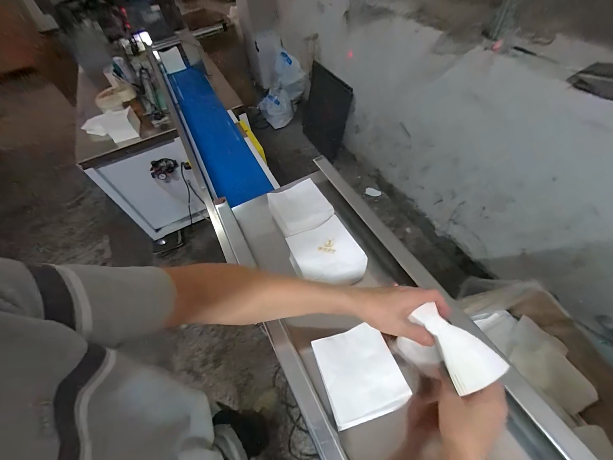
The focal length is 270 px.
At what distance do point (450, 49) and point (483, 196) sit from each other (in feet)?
2.142

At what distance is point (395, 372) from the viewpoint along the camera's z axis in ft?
1.291

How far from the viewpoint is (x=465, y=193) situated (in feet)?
4.207

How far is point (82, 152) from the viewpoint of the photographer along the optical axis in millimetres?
1309

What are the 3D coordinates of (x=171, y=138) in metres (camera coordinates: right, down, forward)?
(-0.663, -0.447, 1.320)

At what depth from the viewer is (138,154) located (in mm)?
1337

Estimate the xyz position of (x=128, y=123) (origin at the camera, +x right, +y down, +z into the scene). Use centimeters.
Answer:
(-82.9, -49.7, 125.6)

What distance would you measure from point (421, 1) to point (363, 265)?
1.203 meters

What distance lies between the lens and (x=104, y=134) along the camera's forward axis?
1.287 m

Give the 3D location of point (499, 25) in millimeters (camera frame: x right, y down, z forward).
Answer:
(645, -680, 900)

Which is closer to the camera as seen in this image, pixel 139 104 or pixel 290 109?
pixel 139 104

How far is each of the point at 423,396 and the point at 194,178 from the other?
4.620ft

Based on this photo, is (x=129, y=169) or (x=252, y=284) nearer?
(x=252, y=284)

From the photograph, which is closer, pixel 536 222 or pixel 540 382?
pixel 540 382

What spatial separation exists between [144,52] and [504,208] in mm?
2196

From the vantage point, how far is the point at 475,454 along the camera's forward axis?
299 millimetres

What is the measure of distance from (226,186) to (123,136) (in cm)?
52.1

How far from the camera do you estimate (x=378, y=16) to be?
1310 millimetres

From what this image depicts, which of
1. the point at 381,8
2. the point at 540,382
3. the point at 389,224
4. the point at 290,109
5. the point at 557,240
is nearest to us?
the point at 540,382

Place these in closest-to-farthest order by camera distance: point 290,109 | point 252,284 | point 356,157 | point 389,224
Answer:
point 252,284
point 389,224
point 356,157
point 290,109

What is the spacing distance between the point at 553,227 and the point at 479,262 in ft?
1.200

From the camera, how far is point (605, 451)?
0.577 metres

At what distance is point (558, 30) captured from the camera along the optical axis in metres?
0.831
